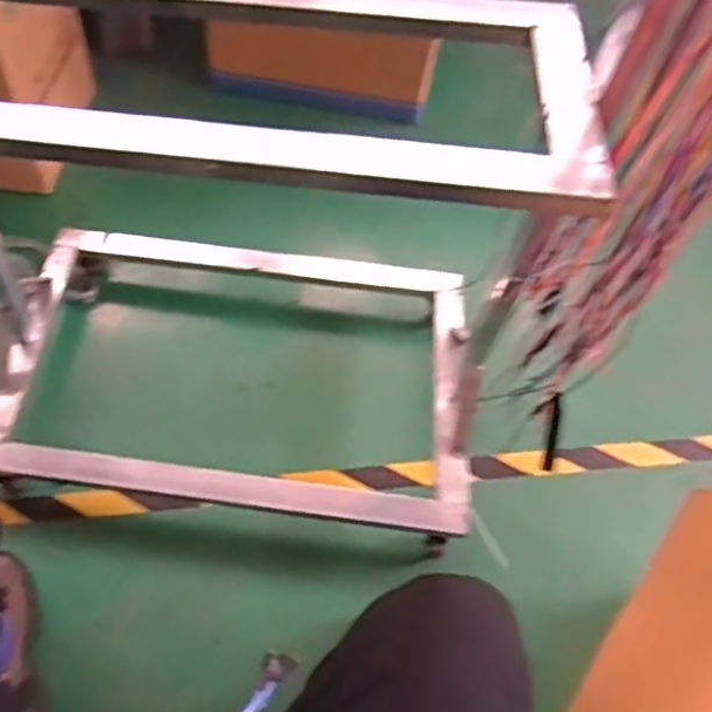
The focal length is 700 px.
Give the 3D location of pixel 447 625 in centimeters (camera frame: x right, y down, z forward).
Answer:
(6.8, 21.1, 60.6)

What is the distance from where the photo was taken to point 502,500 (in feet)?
4.21

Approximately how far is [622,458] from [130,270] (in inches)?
38.86

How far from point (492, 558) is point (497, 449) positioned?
0.568ft

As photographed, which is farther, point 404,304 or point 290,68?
point 290,68

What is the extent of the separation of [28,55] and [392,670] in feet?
4.11

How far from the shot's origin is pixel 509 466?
1234 millimetres

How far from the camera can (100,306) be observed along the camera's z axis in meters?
1.38

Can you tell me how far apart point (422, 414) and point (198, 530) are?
0.48 m

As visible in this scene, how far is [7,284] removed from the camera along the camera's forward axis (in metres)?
1.09

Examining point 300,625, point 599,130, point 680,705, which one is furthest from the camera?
point 300,625

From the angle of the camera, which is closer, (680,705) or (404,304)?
(680,705)

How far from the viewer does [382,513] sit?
46.79 inches

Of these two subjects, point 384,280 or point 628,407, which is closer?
point 384,280

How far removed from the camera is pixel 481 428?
3.979ft

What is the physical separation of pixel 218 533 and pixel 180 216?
2.601ft

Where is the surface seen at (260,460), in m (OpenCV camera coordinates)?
(-0.195, 0.204, 1.425)

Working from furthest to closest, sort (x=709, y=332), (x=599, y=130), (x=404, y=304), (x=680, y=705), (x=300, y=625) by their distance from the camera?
(x=709, y=332) → (x=404, y=304) → (x=300, y=625) → (x=680, y=705) → (x=599, y=130)

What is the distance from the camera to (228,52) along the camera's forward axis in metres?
1.67

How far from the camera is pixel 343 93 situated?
1.77m

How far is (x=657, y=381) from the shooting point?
1.64 metres

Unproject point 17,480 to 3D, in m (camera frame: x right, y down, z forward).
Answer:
(-0.567, 0.207, 1.145)

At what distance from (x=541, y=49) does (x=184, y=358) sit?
3.080ft
